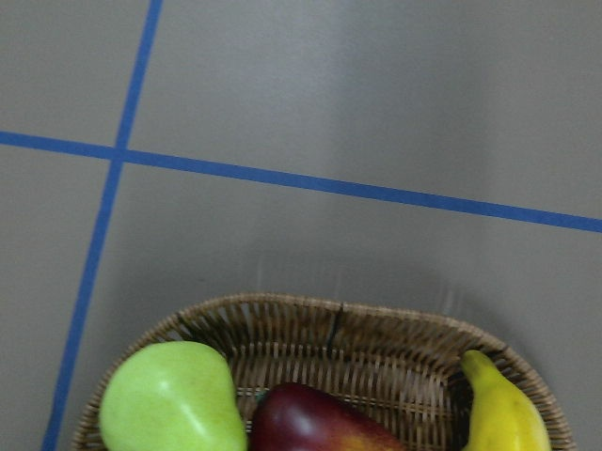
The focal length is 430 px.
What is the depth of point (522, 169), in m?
0.332
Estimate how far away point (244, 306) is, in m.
0.288
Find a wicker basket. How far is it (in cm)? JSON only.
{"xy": [388, 361], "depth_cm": 29.7}
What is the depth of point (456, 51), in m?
0.344
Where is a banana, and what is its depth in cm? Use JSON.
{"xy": [506, 423], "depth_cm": 22.8}
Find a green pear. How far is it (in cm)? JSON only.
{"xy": [167, 399], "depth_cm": 23.4}
